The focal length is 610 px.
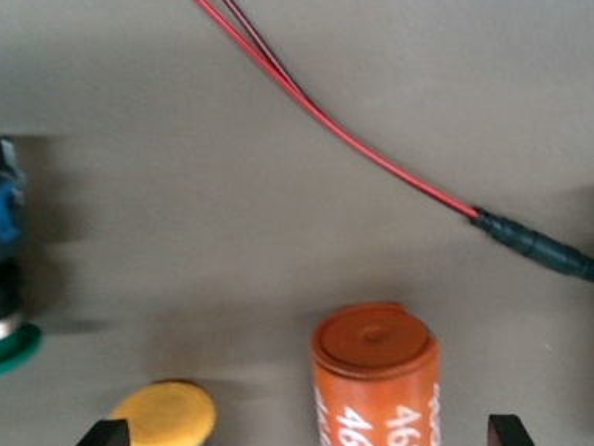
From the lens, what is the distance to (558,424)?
0.254 metres

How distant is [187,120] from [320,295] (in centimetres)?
8.2

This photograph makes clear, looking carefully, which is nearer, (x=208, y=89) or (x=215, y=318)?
(x=208, y=89)

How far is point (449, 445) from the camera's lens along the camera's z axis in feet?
0.853

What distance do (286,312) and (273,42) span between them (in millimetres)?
102

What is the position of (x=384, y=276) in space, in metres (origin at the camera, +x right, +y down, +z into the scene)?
(0.034, 0.020, 0.230)

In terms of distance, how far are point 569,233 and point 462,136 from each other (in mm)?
58

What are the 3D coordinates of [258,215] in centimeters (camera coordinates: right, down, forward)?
(-1.4, -0.3, 22.2)

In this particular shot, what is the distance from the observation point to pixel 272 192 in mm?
218

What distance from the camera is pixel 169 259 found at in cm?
23.0

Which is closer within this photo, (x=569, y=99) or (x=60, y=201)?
(x=569, y=99)

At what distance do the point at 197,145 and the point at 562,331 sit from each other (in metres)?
0.160

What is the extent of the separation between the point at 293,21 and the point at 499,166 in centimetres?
8.8

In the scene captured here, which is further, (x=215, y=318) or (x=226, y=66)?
(x=215, y=318)

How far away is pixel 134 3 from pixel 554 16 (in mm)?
137

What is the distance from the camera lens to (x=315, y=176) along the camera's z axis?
8.50 inches

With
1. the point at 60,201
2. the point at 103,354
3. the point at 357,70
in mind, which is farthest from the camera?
the point at 103,354

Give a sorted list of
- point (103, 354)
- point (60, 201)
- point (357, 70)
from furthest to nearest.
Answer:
point (103, 354), point (60, 201), point (357, 70)

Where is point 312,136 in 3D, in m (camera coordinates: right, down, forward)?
(0.006, -0.030, 0.210)

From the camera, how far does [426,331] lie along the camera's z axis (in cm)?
21.3

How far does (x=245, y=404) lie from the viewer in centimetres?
25.5

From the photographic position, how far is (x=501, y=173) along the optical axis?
0.213m

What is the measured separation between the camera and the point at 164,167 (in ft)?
0.710
